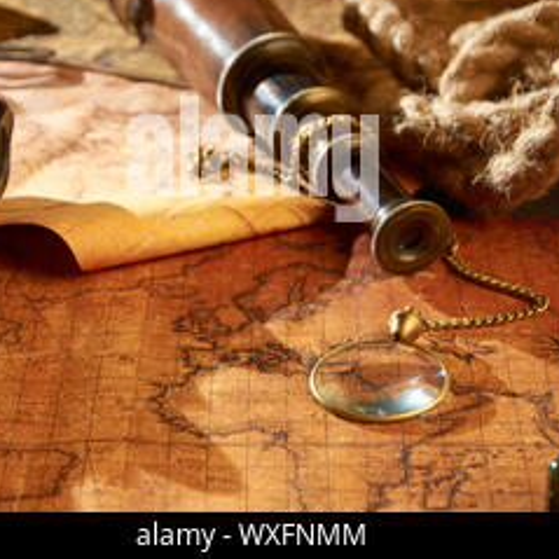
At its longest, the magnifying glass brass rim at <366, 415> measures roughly 0.043 m.
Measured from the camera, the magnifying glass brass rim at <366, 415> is 0.649 m away.
